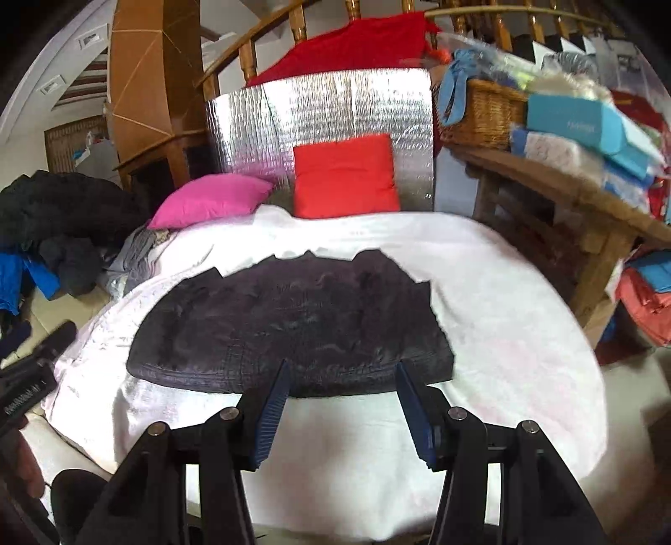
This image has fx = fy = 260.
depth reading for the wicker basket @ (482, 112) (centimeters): 50.7
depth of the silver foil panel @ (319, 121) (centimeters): 90.9
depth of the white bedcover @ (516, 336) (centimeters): 34.7
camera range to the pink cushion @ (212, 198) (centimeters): 68.8
